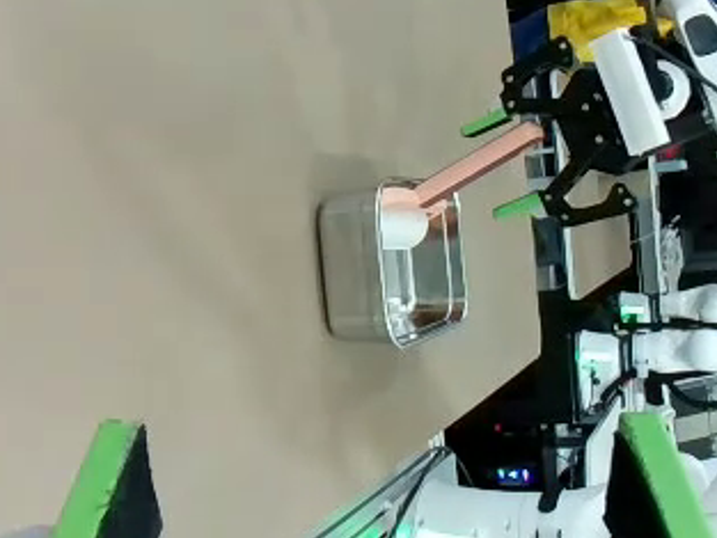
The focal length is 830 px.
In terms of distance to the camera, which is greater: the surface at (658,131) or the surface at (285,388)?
The surface at (285,388).
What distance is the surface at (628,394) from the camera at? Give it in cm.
~233 centimetres.
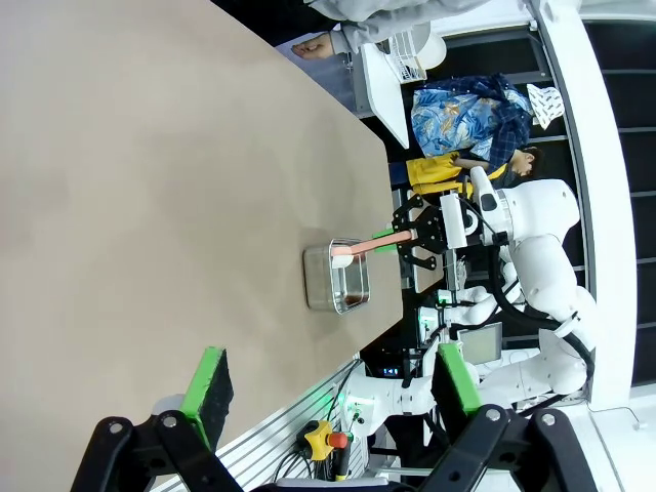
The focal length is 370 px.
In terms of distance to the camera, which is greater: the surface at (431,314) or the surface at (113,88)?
The surface at (431,314).
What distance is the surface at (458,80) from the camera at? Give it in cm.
~191 centimetres.
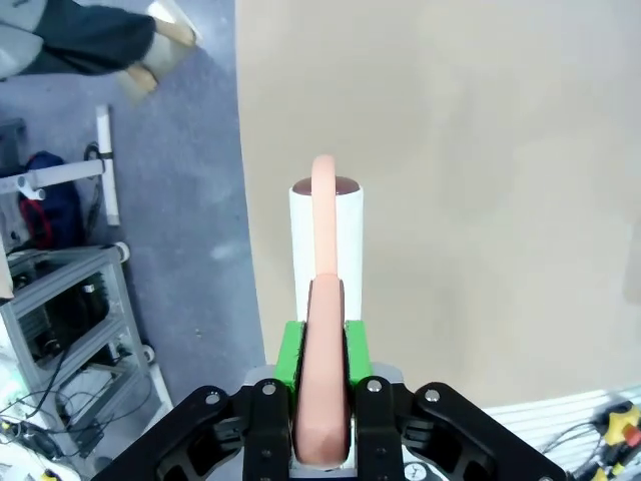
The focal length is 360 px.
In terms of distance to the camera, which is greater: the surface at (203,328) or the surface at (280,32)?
The surface at (203,328).
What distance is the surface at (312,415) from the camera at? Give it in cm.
~10 centimetres.
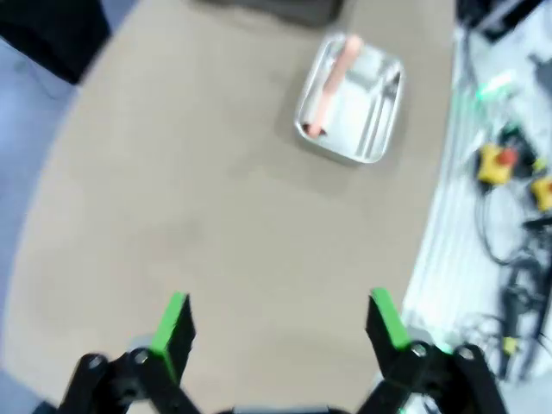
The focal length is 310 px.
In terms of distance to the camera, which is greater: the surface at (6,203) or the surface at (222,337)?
The surface at (6,203).
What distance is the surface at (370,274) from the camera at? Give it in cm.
~43 centimetres.
